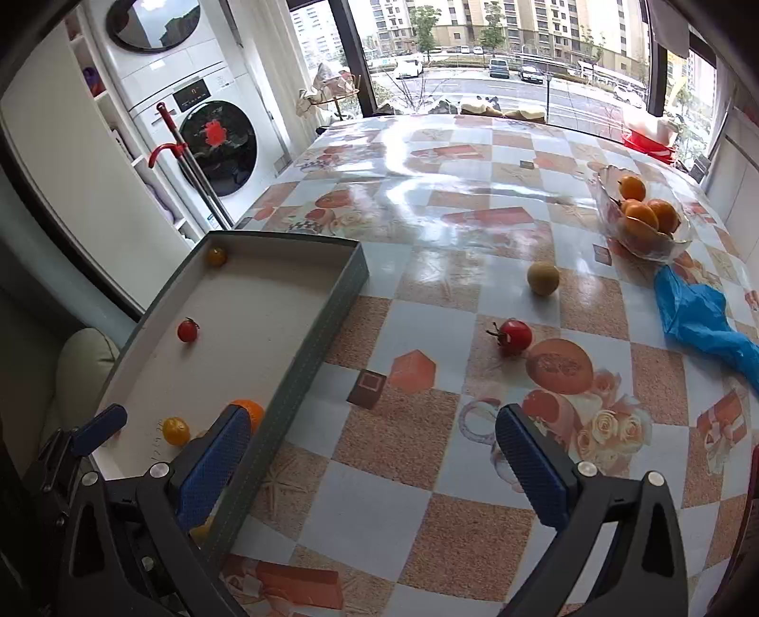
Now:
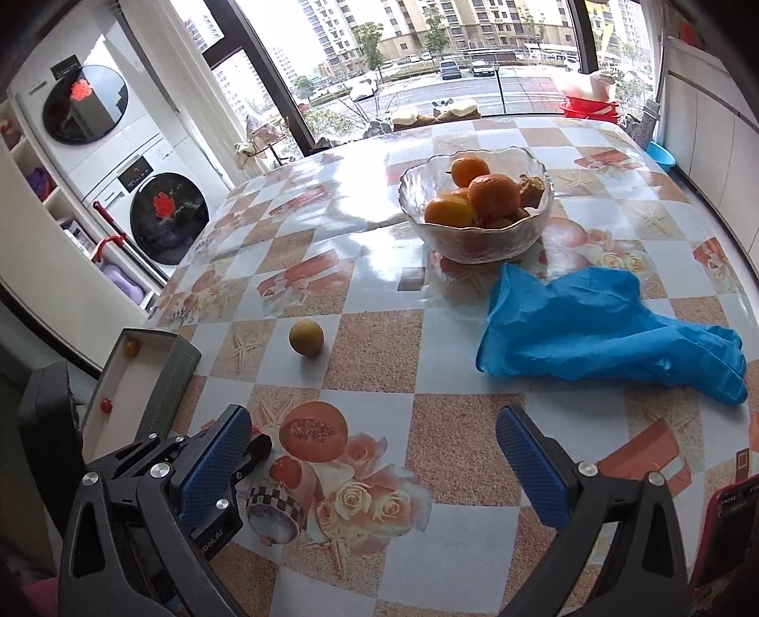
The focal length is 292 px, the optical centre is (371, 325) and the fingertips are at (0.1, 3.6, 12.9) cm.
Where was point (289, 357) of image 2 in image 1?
[517, 293]
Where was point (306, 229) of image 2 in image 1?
[477, 179]
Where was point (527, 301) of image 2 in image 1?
[685, 294]
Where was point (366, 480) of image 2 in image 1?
[611, 407]
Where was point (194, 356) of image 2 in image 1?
[364, 273]
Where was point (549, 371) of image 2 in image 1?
[694, 342]
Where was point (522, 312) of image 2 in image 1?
[686, 300]
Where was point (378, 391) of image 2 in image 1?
[607, 336]
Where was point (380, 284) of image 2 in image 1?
[579, 251]
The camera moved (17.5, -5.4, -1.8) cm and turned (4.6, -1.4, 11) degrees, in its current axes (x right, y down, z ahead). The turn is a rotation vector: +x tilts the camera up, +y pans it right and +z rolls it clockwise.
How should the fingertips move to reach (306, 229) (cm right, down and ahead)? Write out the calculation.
In image 1: (477, 179)
Lens distortion: too large to triangulate
Depth by eye ~ 32.5 cm
Right of the camera ~ -7.6 cm
Down from the camera ~ -11.3 cm
Offset = (right, down, depth) - fingertips = (-7.6, -11.3, 32.5) - (0.1, 3.6, 12.9) = (-7.7, -14.9, 19.6) cm
Between the fingers? no
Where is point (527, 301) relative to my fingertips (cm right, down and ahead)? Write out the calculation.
In image 1: (685, 294)
Lens distortion: too large to triangulate
Depth by eye ~ 15.1 cm
Right of the camera ~ 9.0 cm
Down from the camera ~ -1.4 cm
Offset = (right, down, depth) - fingertips = (9.0, -1.4, 15.1) - (0.1, 3.6, 12.9) = (8.9, -5.0, 2.2) cm
Between the fingers? no
